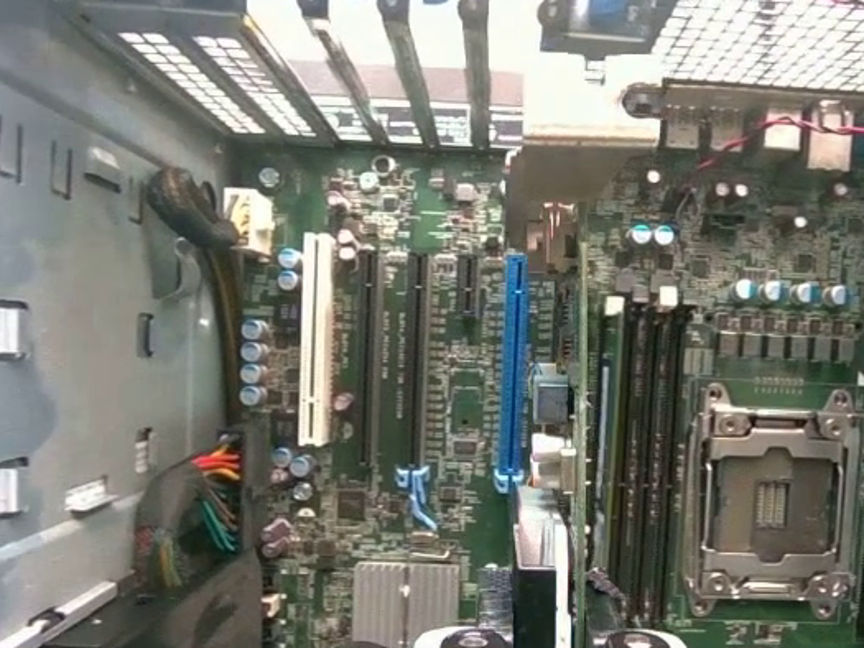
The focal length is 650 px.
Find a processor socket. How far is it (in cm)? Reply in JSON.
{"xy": [772, 474], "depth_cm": 28.1}
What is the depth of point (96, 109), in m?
0.181
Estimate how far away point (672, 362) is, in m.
0.274
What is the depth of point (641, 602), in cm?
28.1
